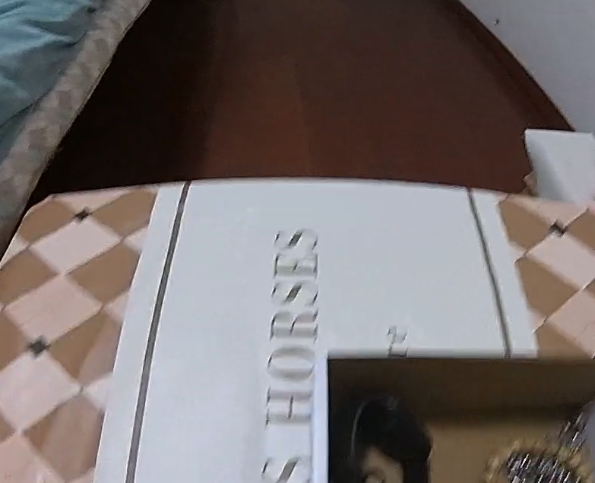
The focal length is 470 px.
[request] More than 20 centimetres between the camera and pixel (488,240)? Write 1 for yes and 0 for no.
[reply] 1
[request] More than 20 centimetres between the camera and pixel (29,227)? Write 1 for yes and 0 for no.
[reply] 1
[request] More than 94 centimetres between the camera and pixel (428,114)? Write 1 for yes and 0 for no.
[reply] 1
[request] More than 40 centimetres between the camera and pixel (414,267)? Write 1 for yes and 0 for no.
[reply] 0
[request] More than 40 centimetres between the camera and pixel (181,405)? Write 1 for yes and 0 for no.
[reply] 0
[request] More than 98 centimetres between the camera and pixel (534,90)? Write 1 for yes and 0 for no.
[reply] 1
